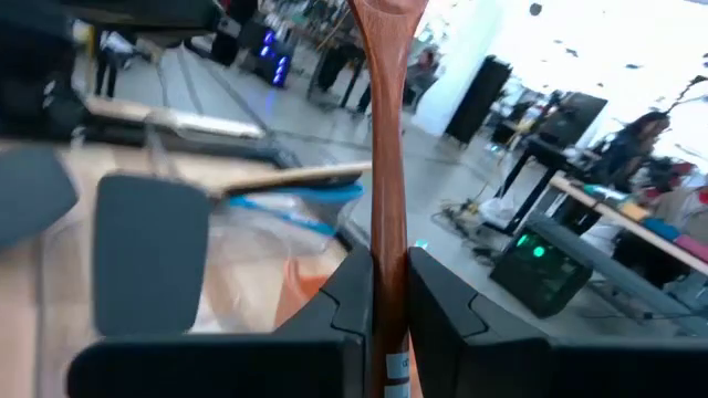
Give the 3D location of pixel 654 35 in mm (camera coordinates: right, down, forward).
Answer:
(3023, -1658, 3614)

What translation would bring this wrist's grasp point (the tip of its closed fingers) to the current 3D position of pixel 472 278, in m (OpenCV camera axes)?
(0.858, 0.552, 2.533)

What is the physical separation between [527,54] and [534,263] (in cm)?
304.0

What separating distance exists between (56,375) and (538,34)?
5245 millimetres

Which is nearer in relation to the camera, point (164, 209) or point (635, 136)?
point (164, 209)

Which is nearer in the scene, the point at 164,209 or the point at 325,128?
the point at 164,209

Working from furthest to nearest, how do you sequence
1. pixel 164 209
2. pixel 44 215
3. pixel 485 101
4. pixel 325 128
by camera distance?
pixel 485 101 → pixel 325 128 → pixel 44 215 → pixel 164 209

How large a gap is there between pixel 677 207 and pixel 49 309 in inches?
149.00

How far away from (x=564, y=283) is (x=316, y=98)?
155.77 inches

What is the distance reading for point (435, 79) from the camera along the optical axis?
16.602ft

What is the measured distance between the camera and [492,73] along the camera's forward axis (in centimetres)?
473.2

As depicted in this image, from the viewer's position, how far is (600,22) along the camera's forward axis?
394.0 centimetres

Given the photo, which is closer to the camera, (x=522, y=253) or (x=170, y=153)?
(x=170, y=153)

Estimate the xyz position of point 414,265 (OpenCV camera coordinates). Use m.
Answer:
(0.015, 0.016, 0.088)

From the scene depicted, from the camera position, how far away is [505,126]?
15.164 feet

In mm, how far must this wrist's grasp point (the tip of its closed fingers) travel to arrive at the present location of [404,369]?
31

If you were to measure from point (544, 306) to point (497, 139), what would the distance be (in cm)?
268.9

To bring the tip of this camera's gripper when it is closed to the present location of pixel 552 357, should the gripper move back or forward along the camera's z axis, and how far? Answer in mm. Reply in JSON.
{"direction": "back", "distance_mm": 73}

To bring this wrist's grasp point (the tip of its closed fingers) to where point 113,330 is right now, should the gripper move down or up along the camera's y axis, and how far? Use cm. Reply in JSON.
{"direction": "down", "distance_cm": 6.3}

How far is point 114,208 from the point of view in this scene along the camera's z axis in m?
0.25

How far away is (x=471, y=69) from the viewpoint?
4879 mm

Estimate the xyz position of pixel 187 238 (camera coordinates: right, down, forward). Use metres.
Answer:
(-0.123, 0.028, 0.265)

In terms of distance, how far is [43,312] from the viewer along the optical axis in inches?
11.13

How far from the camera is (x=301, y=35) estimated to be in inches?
198.73

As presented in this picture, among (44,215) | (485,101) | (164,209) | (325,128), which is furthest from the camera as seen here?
(485,101)

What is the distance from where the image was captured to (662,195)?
299.7cm

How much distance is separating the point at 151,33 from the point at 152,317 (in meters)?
0.17
